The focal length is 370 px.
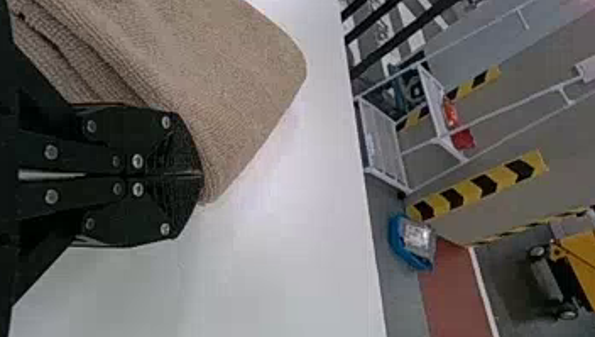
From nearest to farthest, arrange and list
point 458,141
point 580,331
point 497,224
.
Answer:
point 458,141
point 497,224
point 580,331

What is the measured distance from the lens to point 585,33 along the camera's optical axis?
175.5 centimetres

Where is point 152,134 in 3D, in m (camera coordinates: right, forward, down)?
(-0.068, 0.179, -0.016)

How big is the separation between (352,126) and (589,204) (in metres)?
2.368

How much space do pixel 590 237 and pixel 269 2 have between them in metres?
4.283

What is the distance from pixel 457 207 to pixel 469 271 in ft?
2.839

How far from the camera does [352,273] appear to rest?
31.6cm

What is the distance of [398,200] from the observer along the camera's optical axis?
2.241m

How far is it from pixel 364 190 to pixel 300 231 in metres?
0.117

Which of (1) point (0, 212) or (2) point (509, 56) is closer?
(1) point (0, 212)

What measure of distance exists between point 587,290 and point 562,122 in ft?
8.999

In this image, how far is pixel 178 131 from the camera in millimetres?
194

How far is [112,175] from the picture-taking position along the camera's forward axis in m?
0.157

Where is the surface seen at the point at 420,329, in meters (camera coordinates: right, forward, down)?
(0.652, 1.889, 0.854)

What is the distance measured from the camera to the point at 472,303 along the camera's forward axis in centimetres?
241.8

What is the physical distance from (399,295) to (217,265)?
183.8cm

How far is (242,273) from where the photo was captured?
0.243 m

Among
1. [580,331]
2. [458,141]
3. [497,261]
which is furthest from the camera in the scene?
[580,331]

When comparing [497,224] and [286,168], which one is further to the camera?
[497,224]

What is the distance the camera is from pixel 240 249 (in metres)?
0.251

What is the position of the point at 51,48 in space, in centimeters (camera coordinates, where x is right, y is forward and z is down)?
(-13.6, 21.3, -6.6)

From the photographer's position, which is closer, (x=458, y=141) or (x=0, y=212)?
(x=0, y=212)

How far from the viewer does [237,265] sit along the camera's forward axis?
0.244 meters
